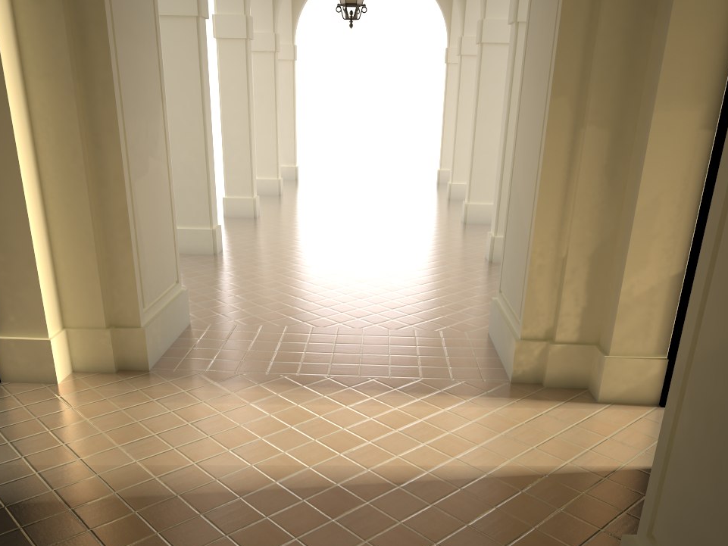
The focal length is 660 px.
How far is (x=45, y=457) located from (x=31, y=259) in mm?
1888

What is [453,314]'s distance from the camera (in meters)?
8.40

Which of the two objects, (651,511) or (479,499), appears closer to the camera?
(651,511)

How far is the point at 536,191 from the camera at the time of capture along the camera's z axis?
19.7 ft

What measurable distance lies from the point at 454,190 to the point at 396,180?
15.3 feet

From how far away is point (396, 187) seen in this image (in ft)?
69.8

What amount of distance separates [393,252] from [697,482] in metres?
9.38

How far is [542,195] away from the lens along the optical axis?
593 cm

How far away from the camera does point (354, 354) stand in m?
6.92

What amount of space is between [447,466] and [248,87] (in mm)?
11583

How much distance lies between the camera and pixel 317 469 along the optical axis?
463cm

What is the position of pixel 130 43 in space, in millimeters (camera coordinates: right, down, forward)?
(-2057, -1990, 6226)

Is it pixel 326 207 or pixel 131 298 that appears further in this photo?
pixel 326 207

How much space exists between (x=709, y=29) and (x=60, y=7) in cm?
493

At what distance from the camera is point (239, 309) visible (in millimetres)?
8404

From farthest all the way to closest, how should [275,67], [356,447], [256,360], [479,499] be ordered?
1. [275,67]
2. [256,360]
3. [356,447]
4. [479,499]

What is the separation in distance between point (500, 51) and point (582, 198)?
9.30 m

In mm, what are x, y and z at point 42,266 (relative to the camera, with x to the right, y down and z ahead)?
(-2825, -50, 5872)

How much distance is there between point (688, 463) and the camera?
277 centimetres

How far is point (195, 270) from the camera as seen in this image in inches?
406

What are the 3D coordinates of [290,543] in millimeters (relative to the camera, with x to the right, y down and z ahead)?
(-441, 1608, 3773)

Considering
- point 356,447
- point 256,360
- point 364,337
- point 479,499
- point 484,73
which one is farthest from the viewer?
point 484,73

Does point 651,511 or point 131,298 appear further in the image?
point 131,298
